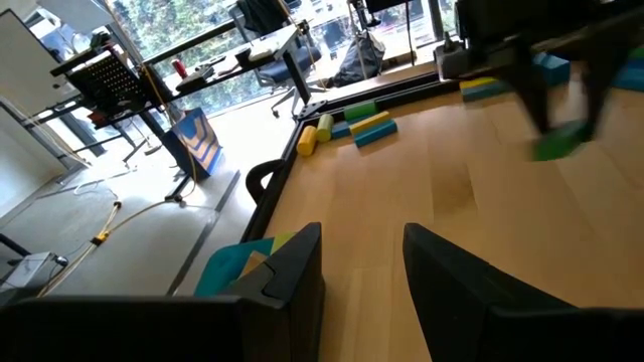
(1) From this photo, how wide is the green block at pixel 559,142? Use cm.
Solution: 2.1 cm, roughly.
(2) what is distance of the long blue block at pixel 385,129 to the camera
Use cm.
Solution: The long blue block at pixel 385,129 sits about 55.0 cm away.
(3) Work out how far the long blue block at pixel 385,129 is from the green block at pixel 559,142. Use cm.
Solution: Approximately 31.7 cm.
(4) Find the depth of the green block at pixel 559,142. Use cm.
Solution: 25.0 cm from the camera.
